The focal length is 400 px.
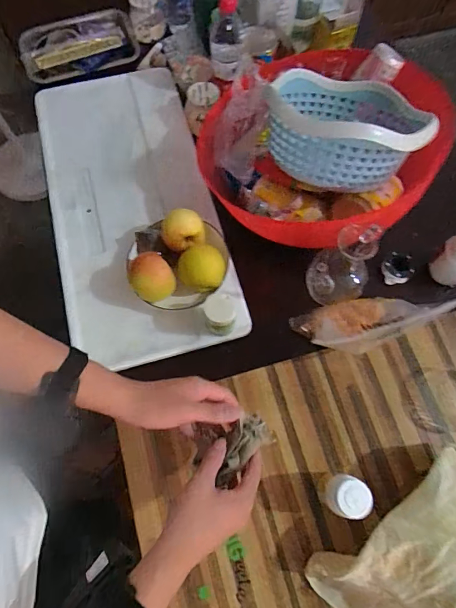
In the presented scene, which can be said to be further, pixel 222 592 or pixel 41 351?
pixel 222 592

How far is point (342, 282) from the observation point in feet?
2.094

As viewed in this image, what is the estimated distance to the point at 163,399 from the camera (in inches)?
17.05

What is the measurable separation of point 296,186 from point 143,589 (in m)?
0.594

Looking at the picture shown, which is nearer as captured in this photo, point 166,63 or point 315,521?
point 315,521

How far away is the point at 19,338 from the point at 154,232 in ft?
1.187

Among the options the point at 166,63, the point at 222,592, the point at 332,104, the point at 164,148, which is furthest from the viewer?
the point at 166,63

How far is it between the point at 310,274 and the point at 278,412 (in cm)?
23.2

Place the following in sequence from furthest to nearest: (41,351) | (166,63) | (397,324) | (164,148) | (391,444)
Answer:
(166,63) > (164,148) > (391,444) > (397,324) > (41,351)

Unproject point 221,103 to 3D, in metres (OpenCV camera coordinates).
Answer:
(-0.012, -0.372, 0.744)

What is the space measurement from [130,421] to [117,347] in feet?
0.808

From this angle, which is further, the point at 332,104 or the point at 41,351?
the point at 332,104

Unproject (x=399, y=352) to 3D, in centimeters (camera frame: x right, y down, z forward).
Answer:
(28.7, 8.1, 67.0)

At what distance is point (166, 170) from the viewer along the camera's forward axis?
79.7 centimetres

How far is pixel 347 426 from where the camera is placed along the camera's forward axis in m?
0.639

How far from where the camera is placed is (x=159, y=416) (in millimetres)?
429

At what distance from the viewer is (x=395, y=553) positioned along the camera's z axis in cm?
48.7

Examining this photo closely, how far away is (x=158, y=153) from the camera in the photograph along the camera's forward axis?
815 millimetres

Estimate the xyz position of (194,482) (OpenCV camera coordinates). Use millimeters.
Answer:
(-34, 186, 418)

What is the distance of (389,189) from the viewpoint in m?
0.680

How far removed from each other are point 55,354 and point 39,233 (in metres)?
1.479

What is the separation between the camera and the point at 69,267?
28.17 inches

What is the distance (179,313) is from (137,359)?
104 millimetres
